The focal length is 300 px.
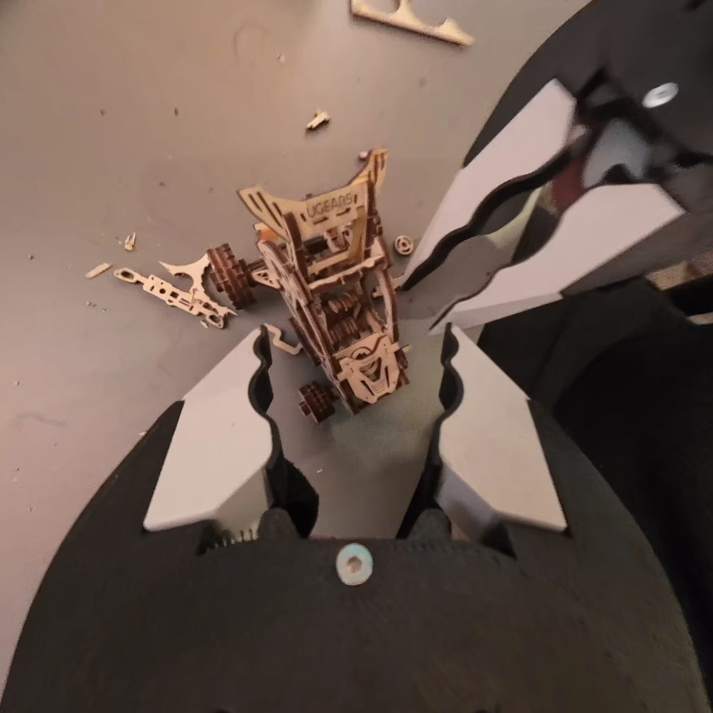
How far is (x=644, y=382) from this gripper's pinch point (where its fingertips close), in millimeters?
184

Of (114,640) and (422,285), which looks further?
(422,285)

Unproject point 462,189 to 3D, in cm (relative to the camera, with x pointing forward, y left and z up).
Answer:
(13.9, -4.9, 7.8)

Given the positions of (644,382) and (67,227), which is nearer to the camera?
(67,227)

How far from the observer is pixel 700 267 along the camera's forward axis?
0.929 metres

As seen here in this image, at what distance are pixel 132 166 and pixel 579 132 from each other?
0.698ft

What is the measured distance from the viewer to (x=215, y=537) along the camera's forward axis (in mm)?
61

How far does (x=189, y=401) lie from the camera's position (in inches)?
3.45

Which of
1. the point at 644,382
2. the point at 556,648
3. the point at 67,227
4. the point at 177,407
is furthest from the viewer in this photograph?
the point at 644,382

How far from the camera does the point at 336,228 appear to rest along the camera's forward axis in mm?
123

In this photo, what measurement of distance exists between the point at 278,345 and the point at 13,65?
18.7 cm

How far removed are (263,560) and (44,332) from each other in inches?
6.68

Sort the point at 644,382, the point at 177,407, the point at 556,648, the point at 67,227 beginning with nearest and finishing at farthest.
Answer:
the point at 556,648 < the point at 177,407 < the point at 67,227 < the point at 644,382

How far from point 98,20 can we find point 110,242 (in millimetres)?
121

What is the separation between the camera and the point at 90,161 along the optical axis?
15.4 centimetres

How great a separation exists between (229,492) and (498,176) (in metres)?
0.153

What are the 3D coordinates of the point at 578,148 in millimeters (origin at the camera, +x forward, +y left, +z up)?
(126, -93, 87)

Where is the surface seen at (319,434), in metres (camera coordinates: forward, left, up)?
(0.177, 0.022, -0.046)

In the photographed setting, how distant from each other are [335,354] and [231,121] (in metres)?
0.155

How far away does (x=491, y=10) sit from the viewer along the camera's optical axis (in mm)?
237

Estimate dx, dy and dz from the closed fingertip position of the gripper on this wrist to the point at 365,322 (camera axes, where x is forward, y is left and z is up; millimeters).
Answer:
(0, -4, 2)

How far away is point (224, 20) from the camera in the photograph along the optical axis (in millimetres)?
178

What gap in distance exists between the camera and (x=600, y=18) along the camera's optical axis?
0.340 feet

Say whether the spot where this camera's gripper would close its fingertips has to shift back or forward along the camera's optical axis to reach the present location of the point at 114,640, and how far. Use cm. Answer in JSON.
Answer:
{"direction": "back", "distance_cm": 11.0}

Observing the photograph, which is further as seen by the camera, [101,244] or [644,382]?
[644,382]

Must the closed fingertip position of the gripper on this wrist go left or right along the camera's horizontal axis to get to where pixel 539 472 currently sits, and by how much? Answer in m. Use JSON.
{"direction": "right", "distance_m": 0.041}

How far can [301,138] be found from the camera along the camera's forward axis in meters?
0.186
